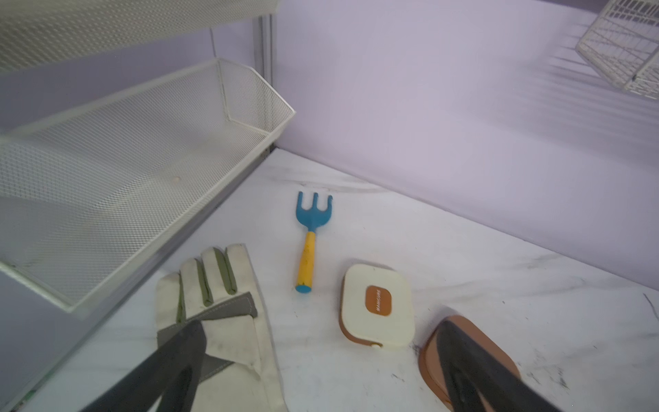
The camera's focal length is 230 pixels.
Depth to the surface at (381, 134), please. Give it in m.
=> 0.515
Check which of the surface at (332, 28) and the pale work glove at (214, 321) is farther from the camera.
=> surface at (332, 28)
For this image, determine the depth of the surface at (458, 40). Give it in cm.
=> 38.2
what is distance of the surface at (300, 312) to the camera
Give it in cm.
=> 34.6
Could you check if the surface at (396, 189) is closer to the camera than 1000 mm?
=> yep
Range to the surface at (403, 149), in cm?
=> 51.5
